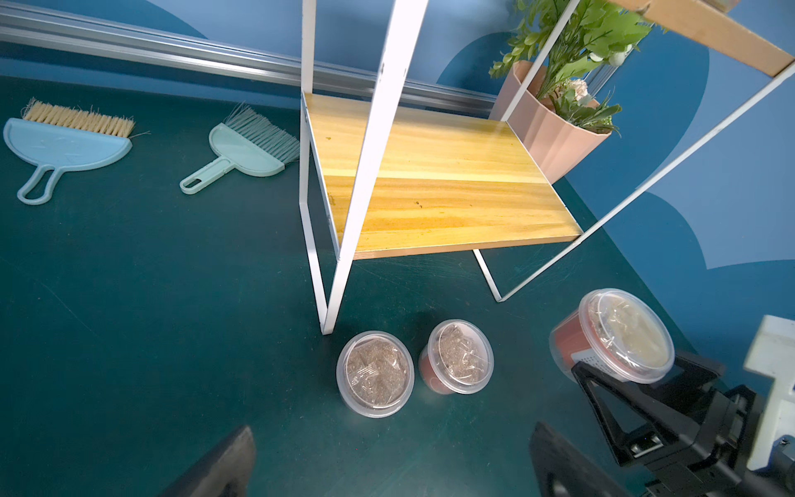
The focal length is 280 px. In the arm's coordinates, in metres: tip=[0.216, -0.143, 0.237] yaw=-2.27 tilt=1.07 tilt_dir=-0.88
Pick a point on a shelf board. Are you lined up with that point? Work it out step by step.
Shelf board: pixel (462, 194)
Where the gripper would land if lowered straight down: (324, 450)
Error right in the image ≈ 0.099 m
Error up in the image ≈ 0.204 m
Image right, in the arm's axes = (cos(yaw), sin(yaw)) = (cos(-2.27), sin(-2.27)) = (-0.644, -0.765)
Image up, in the arm's axes = (-sin(yaw), cos(yaw)) = (0.765, -0.644)
Move = error right · image right + error up · image up = 0.099 · (-0.644, -0.765) + 0.204 · (0.765, -0.644) = (0.092, -0.207) m
New position = tip + move = (0.216, -0.143) + (0.092, -0.207) = (0.308, -0.350) m
Distance to move = √(0.092² + (-0.207)²) = 0.227 m
Lined up (within 0.02 m)? 0.227 ≥ 0.02, so no
